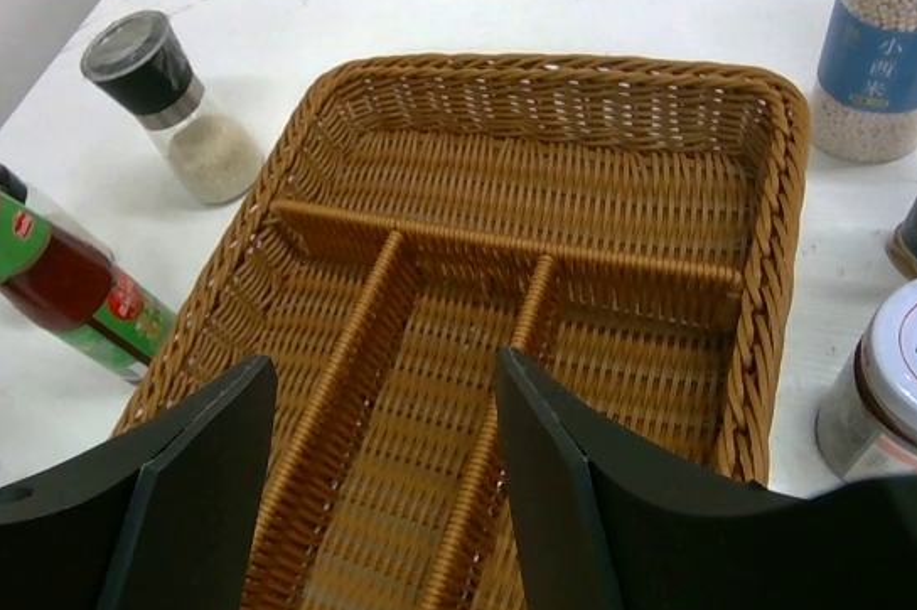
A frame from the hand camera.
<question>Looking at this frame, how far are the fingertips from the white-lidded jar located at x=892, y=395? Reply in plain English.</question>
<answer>From the end effector fingertips to the white-lidded jar located at x=892, y=395 it is 18.0 cm.</answer>
